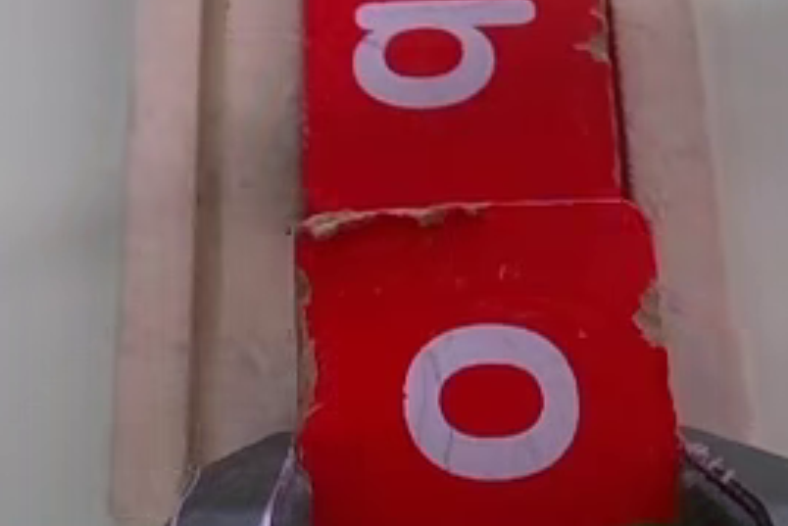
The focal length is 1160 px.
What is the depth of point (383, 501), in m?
0.094
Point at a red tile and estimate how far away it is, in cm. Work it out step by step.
Position in the image: (460, 69)
Opposite edges: (307, 85), (612, 68)
Apparent size = sqrt((612 - 307)^2 + (85 - 68)^2) = 305 px
Physical size: about 3.0 cm
Depth = focal length * physical size / apparent size = 1160 * 3.0 / 305 = 11.4 cm
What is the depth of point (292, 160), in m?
0.126
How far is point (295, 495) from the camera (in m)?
0.089
